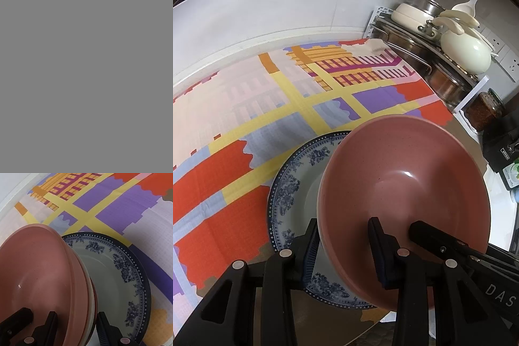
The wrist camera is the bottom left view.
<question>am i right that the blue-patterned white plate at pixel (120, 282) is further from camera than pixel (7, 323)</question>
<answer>yes</answer>
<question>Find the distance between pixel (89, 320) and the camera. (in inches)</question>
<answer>3.6in</answer>
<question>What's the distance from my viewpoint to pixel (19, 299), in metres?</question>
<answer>0.137m</answer>
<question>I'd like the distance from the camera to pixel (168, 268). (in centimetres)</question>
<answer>16.5cm</answer>
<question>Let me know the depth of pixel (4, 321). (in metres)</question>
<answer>0.098m</answer>
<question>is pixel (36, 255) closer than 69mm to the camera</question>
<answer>no</answer>
